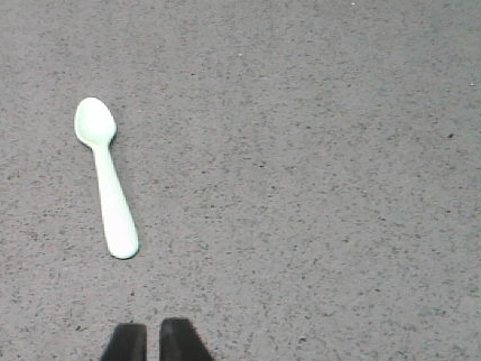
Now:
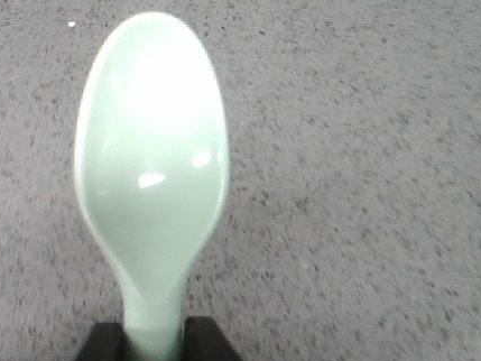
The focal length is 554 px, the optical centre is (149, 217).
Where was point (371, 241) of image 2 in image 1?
[340, 195]
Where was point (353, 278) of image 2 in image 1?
[327, 215]
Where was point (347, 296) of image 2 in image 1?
[321, 225]
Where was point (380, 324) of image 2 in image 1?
[346, 243]
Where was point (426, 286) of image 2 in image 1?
[381, 223]
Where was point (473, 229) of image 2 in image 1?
[416, 192]
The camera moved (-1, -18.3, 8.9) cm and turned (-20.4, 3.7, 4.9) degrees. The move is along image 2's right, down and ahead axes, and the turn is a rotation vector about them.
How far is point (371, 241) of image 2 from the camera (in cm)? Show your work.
Same point in image 1: (340, 195)
Lens distortion: small
Corrected for the turn = (340, 195) rotated by (20.4, -3.7, -4.9) degrees = (304, -28)
Disparity in y = -28 - 241 = -269 px
Pixels from centre = -28 - 217 = -245 px
Depth = (focal length * move down - pixels from centre * move ahead) / disparity = (554 * (-18.3) - (-245) * 8.9) / (-269) = (-10138.2 - (-2180.5)) / (-269) = -7957.7 / (-269) = 29.6 cm
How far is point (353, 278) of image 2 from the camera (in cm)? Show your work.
Same point in image 1: (327, 215)
Lens distortion: small
Corrected for the turn = (327, 215) rotated by (20.4, -3.7, -4.9) degrees = (290, -4)
Disparity in y = -4 - 278 = -282 px
Pixels from centre = -4 - 217 = -221 px
Depth = (focal length * move down - pixels from centre * move ahead) / disparity = (554 * (-18.3) - (-221) * 8.9) / (-282) = (-10138.2 - (-1966.9)) / (-282) = -8171.3 / (-282) = 29.0 cm
